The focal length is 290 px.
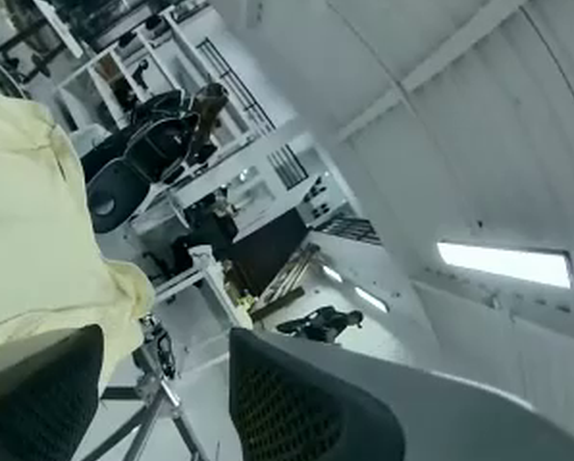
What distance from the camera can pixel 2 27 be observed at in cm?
185.3

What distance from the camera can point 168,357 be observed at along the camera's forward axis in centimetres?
222.4

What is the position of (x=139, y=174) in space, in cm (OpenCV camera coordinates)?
(-80.0, -30.7, 145.2)

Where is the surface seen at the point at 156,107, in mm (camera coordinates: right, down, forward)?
(-696, -705, 1437)

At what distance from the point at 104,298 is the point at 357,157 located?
3.693 metres

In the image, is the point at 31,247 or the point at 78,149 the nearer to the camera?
the point at 31,247

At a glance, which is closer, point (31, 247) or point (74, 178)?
point (31, 247)

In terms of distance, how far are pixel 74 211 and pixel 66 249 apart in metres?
0.099

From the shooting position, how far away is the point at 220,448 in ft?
8.054

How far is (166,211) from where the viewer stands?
338.0 cm

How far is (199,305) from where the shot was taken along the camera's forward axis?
12.124 feet

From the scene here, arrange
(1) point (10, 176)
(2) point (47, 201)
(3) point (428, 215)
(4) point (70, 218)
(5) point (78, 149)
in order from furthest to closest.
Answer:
(3) point (428, 215) > (5) point (78, 149) > (4) point (70, 218) > (2) point (47, 201) > (1) point (10, 176)

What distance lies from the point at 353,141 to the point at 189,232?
224.6 centimetres

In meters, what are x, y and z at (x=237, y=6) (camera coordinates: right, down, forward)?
(-0.426, -3.024, 3.336)

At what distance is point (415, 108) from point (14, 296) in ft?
8.451

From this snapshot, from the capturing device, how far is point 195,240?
133.68 inches

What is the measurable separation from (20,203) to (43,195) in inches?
2.60

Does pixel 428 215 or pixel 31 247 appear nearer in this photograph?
pixel 31 247

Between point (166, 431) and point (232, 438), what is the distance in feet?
4.264

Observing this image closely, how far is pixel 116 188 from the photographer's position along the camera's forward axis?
140.3 cm

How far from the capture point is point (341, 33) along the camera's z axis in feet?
7.908

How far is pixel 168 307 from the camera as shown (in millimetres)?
3030

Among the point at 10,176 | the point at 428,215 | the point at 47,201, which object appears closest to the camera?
the point at 10,176
